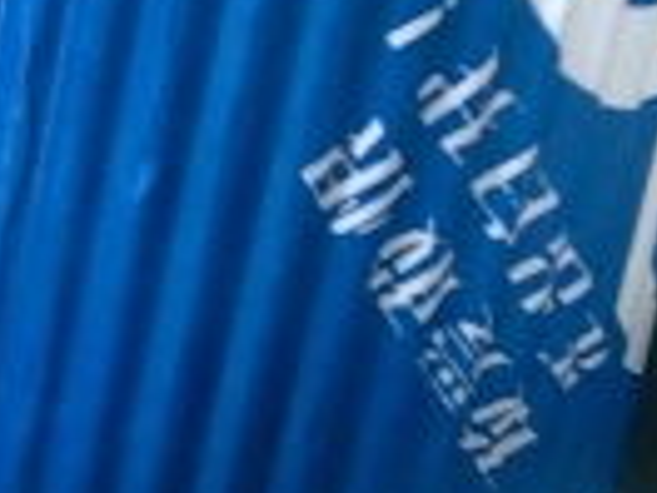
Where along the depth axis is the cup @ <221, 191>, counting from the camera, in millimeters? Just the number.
52
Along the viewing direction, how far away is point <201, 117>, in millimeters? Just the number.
51
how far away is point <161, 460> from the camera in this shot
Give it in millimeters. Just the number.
54
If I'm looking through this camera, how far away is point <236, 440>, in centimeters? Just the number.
5.4
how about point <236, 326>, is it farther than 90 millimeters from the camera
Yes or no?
No
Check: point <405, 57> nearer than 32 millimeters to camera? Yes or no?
No
